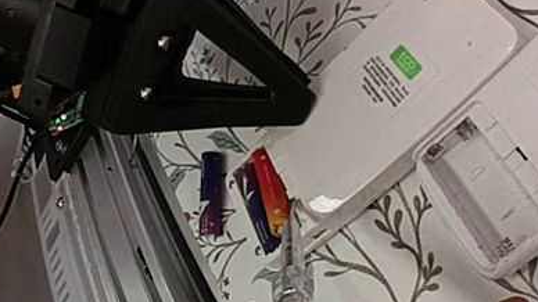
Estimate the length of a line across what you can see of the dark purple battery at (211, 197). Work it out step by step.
Physical size ~ 4.2 cm
Endpoints: (210, 234), (213, 151)
Size in pixels = sqrt((213 - 210)**2 + (234 - 151)**2) = 83 px
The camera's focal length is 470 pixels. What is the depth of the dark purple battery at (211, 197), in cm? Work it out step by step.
Distance from the camera = focal length * physical size / size in pixels = 470 * 4.2 / 83 = 23.8 cm
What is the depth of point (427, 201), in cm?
16.4
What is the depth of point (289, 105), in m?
0.18
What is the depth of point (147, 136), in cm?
29.7
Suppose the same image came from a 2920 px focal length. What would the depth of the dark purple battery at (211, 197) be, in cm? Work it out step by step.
Distance from the camera = focal length * physical size / size in pixels = 2920 * 4.2 / 83 = 147.8 cm
